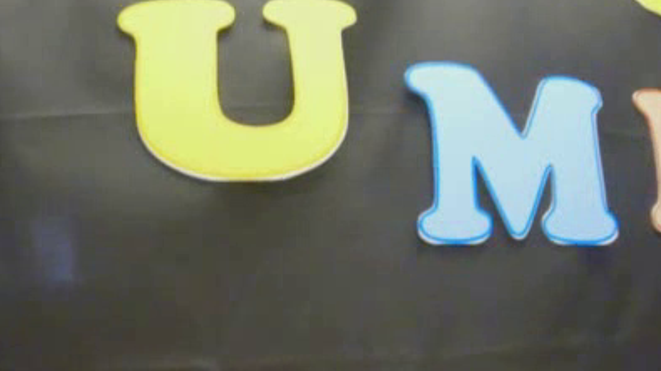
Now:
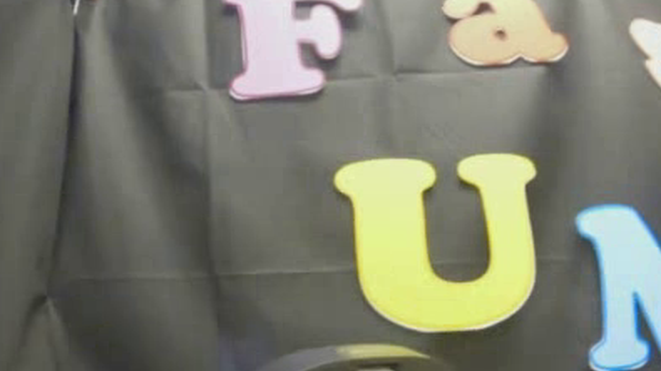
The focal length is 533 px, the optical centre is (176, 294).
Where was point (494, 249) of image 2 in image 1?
[299, 93]
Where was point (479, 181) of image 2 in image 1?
[287, 22]
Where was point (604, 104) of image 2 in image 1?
out of view
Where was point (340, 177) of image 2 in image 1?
[124, 16]
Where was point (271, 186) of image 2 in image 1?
[48, 28]
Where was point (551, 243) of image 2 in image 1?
[372, 94]
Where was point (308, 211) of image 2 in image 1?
[87, 53]
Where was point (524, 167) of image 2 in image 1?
[343, 13]
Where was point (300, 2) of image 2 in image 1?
out of view
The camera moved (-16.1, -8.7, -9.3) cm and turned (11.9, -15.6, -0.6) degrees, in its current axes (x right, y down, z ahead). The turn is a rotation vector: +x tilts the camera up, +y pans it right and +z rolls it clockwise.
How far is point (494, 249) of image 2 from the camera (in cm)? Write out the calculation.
In image 1: (299, 93)
Lens distortion: too large to triangulate
Depth ≈ 76.1 cm
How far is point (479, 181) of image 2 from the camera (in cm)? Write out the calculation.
In image 1: (287, 22)
Lens distortion: too large to triangulate
Depth ≈ 78.7 cm
